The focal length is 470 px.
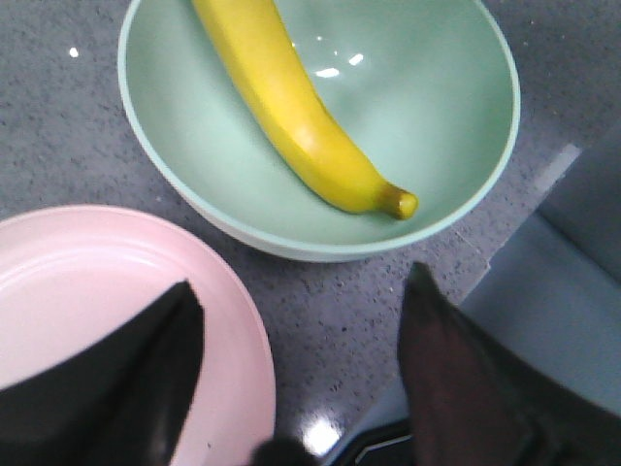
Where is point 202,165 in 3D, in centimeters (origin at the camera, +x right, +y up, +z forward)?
(-6.2, 2.6, 27.2)

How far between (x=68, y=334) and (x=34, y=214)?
65 mm

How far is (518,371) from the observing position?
0.082 metres

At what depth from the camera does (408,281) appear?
0.119 metres

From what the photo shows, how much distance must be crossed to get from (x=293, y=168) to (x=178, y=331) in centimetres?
18.2

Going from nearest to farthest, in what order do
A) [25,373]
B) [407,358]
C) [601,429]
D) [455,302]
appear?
[601,429] → [407,358] → [25,373] → [455,302]

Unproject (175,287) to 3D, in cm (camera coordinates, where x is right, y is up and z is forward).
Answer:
(-3.1, -1.7, 10.9)

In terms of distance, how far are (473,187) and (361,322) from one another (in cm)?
10.8

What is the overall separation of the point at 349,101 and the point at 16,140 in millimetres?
211

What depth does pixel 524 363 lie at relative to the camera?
84 mm

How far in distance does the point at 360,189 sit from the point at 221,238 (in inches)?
3.49

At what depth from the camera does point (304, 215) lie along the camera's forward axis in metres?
0.280

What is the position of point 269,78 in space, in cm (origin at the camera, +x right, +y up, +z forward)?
(-2.3, 7.2, 25.8)

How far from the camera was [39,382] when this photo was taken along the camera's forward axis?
74mm

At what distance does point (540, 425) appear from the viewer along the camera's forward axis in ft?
0.224

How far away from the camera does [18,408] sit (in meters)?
0.068

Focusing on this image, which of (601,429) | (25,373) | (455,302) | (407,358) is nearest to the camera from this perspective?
(601,429)

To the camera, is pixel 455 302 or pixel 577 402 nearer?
pixel 577 402

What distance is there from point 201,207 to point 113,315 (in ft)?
0.352

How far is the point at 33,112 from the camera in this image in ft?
1.000

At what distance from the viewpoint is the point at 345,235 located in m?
0.263

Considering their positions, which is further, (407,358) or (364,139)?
(364,139)
